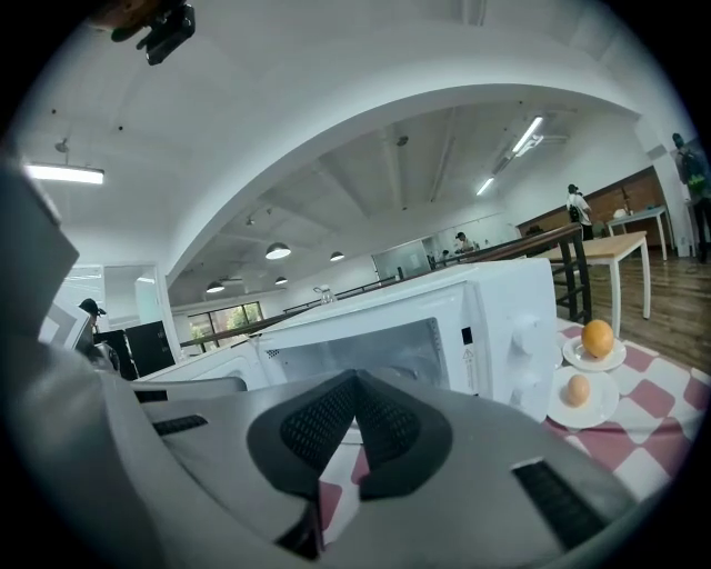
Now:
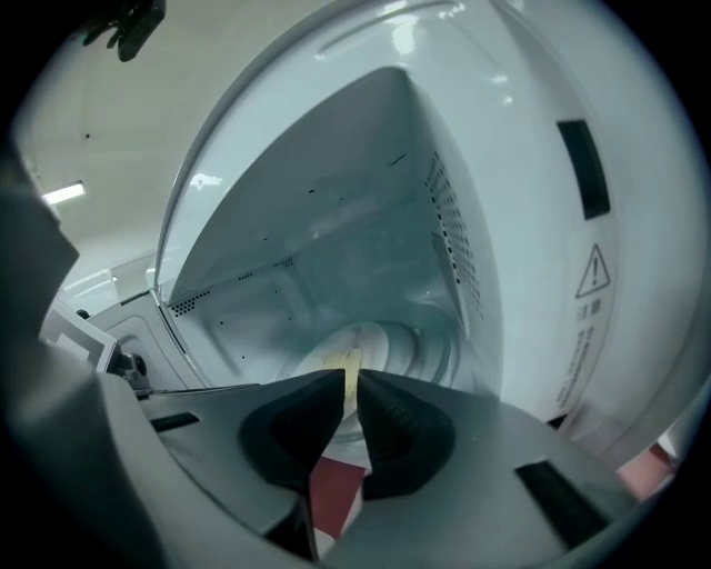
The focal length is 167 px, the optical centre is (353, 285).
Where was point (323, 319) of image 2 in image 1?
[344, 364]
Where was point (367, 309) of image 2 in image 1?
[378, 358]
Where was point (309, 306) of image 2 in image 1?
[334, 353]
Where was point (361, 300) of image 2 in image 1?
[374, 352]
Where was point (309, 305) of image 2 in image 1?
[334, 353]
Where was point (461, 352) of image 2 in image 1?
[440, 381]
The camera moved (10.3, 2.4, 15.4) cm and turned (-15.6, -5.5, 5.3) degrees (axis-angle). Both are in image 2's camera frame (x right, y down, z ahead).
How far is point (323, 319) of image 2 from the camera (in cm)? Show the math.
Match in image 1: (344, 364)
Lens distortion: small
Corrected for the turn = (344, 364) rotated by (15.6, 5.5, -5.3) degrees = (365, 313)
Shift in x = 365 − 323 = 42 px
Pixels from centre = 365 − 353 = 12 px
Depth = (focal length × move right − pixels from centre × move ahead) / shift = (167 × 10.3 − 12 × 15.4) / 42 = (1720.1 − 184.8) / 42 = 1535.3 / 42 = 36.6 cm
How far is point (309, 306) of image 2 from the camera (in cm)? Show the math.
Match in image 1: (334, 353)
Lens distortion: small
Corrected for the turn = (334, 353) rotated by (15.6, 5.5, -5.3) degrees = (355, 305)
Shift in x = 355 − 309 = 46 px
Pixels from centre = 355 − 353 = 2 px
Depth = (focal length × move right − pixels from centre × move ahead) / shift = (167 × 10.3 − 2 × 15.4) / 46 = (1720.1 − 30.8) / 46 = 1689.3 / 46 = 36.7 cm
